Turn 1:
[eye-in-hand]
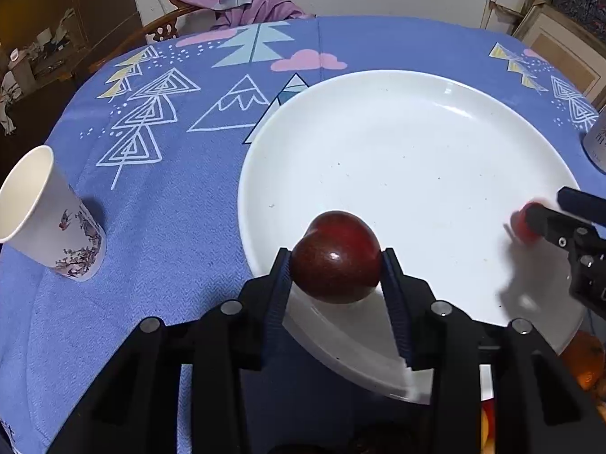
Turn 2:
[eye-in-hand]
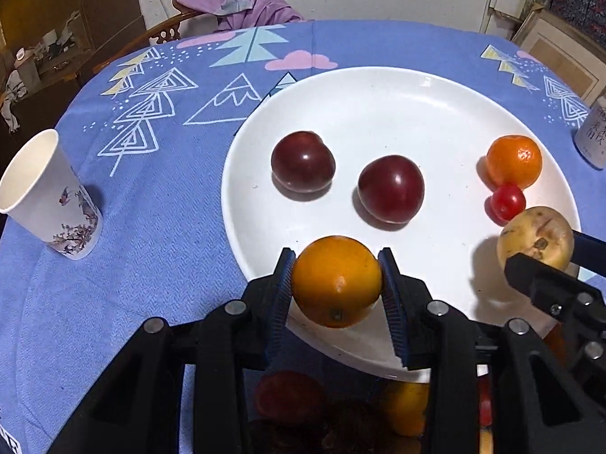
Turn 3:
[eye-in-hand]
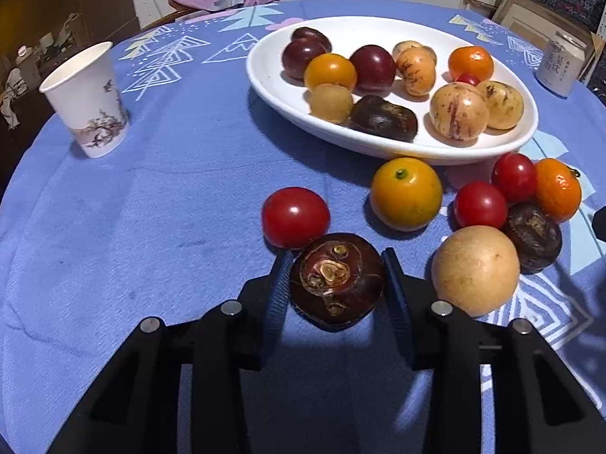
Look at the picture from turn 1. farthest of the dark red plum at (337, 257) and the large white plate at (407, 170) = the large white plate
